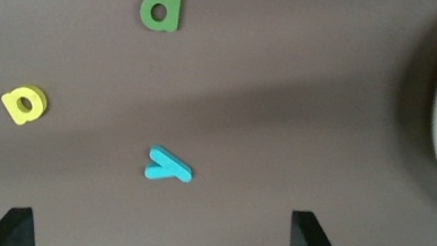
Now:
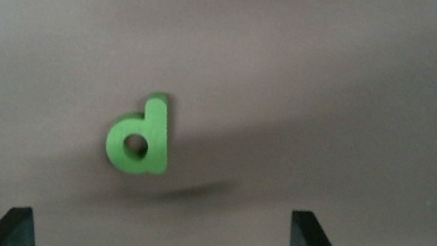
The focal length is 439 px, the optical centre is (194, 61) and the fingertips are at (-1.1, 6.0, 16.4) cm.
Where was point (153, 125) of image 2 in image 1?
out of view
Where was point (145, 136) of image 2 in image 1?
[166, 6]
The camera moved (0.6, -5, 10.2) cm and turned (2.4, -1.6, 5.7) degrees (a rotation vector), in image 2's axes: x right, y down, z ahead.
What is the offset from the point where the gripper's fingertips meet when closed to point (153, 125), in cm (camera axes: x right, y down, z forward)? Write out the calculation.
Same point in image 1: out of view, so can't triangulate
Estimated depth ≈ 17.4 cm
Right of the camera = (x − centre x) × depth ÷ focal length = (153 − 194) × 17.4 ÷ 439 = -1.6 cm
Down from the camera = (y − centre y) × depth ÷ focal length = (125 − 61) × 17.4 ÷ 439 = 2.5 cm
Offset = (right, down, depth) − fingertips = (-1.6, 2.5, 17.4) − (-1.1, 6.0, 16.4) = (-0.5, -3.5, 1.0) cm
Between the fingers? no
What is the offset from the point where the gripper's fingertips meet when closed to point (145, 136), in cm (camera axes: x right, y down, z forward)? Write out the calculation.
Same point in image 1: (166, 6)
Lens distortion: small
Without the rotation = (166, 6) rotated by (-2.4, 1.6, -5.7) degrees = (174, 27)
Disparity in y = 27 − 136 = -109 px
Pixels from centre = 27 − 61 = -34 px
Depth = (focal length × move down − pixels from centre × move ahead) ÷ disparity = (439 × (-5) − (-34) × 10.2) ÷ (-109) = (-2195 − (-346.8)) ÷ (-109) = -1848.2 ÷ (-109) = 17.0 cm
Right of the camera = (x − centre x) × depth ÷ focal length = (145 − 194) × 17.0 ÷ 439 = -1.9 cm
Down from the camera = (y − centre y) × depth ÷ focal length = (136 − 61) × 17.0 ÷ 439 = 2.9 cm
Offset = (right, down, depth) − fingertips = (-1.9, 2.9, 17.0) − (-1.1, 6.0, 16.4) = (-0.8, -3.1, 0.6) cm
Between the fingers? no
